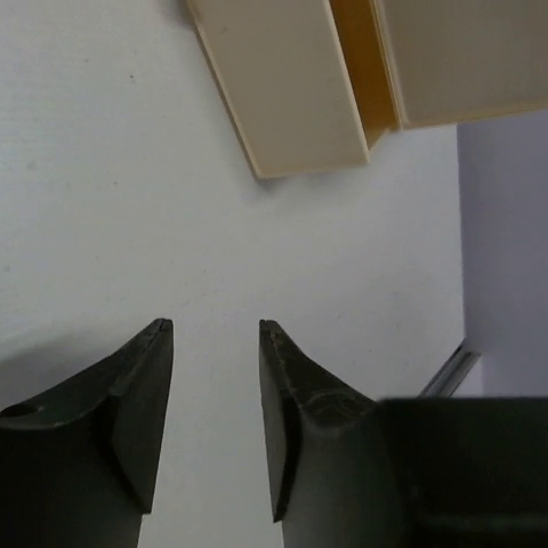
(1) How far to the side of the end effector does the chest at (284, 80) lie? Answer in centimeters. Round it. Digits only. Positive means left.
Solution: -3
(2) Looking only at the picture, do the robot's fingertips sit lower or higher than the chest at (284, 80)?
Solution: lower
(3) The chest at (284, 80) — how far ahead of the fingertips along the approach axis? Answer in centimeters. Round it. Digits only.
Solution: 15
